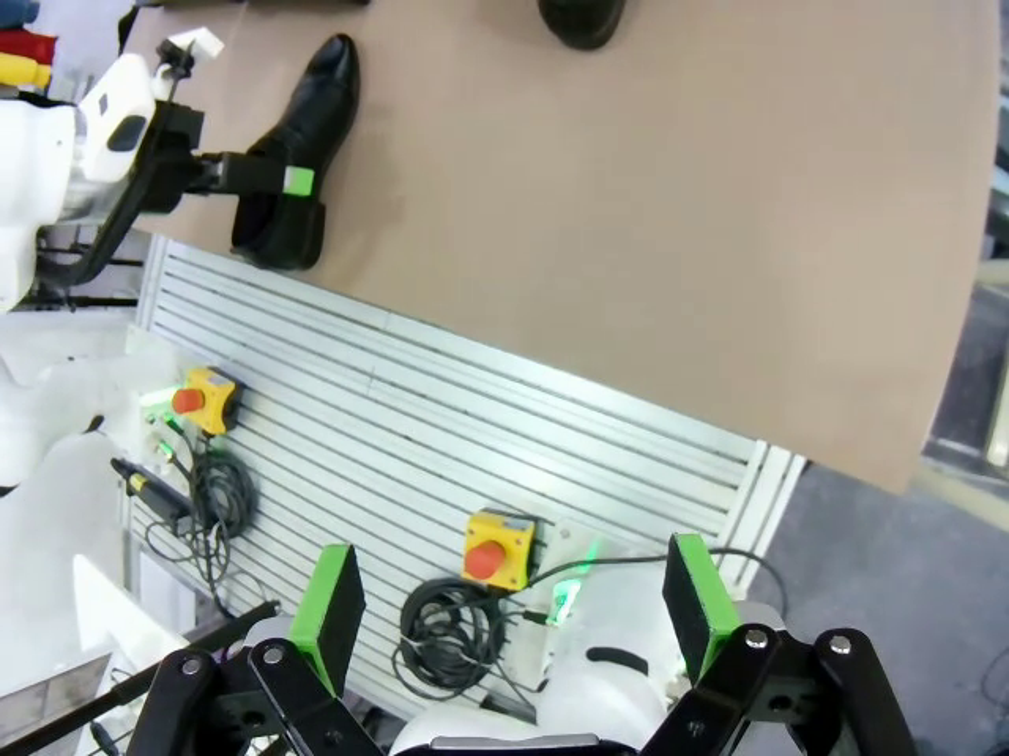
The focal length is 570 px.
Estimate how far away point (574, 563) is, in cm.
64.8
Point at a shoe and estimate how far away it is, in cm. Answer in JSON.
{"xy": [278, 229], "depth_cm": 50.7}
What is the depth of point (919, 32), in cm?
36.1
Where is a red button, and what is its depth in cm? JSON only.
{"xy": [484, 558], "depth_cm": 60.9}
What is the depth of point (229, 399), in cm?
79.1
